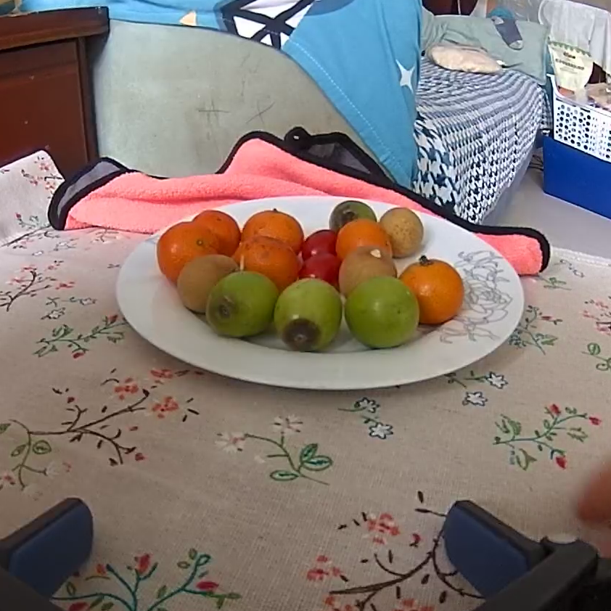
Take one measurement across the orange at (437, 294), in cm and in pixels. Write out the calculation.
Actual span: about 3.0 cm
Opposite edges: (420, 258), (449, 319)
Span in the image = sqrt((449 - 420)^2 + (319 - 258)^2) = 68 px
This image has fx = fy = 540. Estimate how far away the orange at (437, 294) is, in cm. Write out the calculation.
Depth = focal length * actual span / span in the image = 540 * 3.0 / 68 = 23.8 cm
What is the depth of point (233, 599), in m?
0.136
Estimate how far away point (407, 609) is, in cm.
13.3
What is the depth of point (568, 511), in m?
0.157
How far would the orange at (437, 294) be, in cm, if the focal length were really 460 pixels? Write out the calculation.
Depth = focal length * actual span / span in the image = 460 * 3.0 / 68 = 20.3 cm
